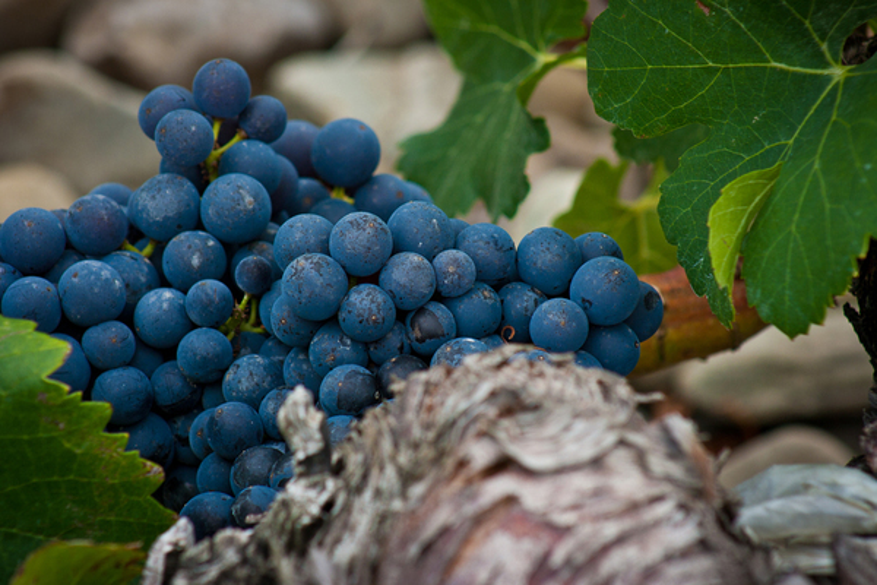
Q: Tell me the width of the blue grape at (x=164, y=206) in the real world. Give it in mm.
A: Approx. 13 millimeters
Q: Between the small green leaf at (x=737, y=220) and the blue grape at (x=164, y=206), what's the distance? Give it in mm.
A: Approx. 117 millimeters
